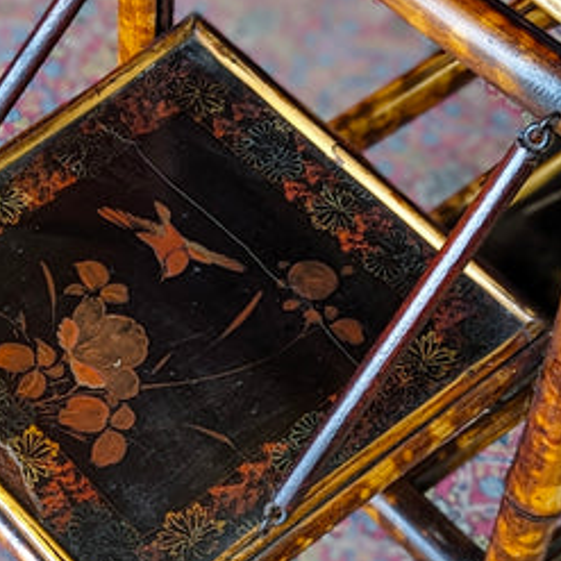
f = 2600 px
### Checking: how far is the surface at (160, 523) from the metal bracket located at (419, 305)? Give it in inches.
Around 8.4 inches.

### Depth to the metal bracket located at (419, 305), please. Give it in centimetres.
Looks like 154.9 centimetres.

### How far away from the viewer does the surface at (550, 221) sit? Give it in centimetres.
Around 192.6 centimetres.

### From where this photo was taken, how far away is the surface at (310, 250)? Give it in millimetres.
Maybe 1727 millimetres.

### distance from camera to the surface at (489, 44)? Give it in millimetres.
Roughly 1505 millimetres.

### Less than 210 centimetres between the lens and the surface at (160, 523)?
yes

